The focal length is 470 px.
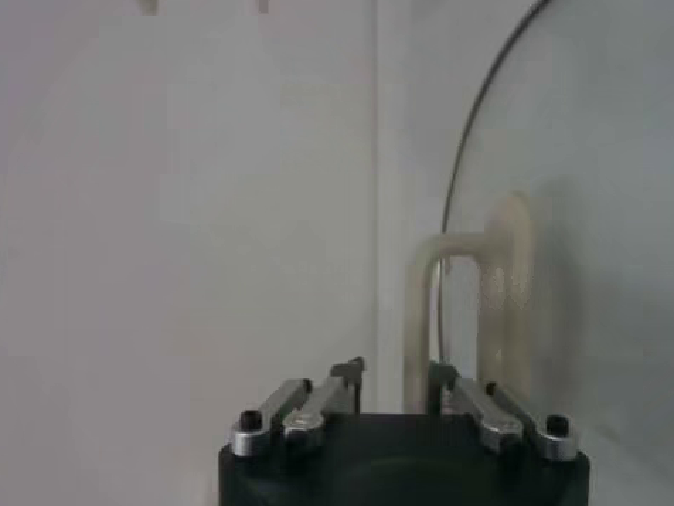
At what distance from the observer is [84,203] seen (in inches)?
22.42

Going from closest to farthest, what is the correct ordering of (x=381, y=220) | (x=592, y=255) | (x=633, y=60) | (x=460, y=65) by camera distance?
(x=633, y=60)
(x=592, y=255)
(x=460, y=65)
(x=381, y=220)

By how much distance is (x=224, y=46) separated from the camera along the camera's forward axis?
56.6 cm

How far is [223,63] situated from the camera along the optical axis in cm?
56.8

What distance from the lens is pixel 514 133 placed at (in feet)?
0.79

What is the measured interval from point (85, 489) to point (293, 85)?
1.834 feet

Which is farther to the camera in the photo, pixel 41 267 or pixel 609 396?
pixel 41 267

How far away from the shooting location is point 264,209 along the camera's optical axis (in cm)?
58.3

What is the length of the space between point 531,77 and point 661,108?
84 mm

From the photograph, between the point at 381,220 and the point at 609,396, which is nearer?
the point at 609,396

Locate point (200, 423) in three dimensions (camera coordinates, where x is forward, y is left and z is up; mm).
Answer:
(598, 171, -214)

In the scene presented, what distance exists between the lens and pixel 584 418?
19.3 centimetres

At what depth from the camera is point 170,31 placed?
0.56 meters

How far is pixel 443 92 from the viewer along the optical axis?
0.34m

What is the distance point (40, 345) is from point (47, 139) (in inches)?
9.50

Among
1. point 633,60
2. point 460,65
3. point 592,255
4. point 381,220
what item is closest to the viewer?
point 633,60

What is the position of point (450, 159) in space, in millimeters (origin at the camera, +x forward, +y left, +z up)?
(333, -83, 68)

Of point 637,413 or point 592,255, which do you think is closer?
point 637,413

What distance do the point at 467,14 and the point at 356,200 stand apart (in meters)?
0.32

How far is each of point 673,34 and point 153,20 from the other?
1.849ft

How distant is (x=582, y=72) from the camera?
0.19 m

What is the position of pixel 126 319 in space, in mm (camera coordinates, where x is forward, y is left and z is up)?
(583, 253, -81)

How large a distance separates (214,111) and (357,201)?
0.20m
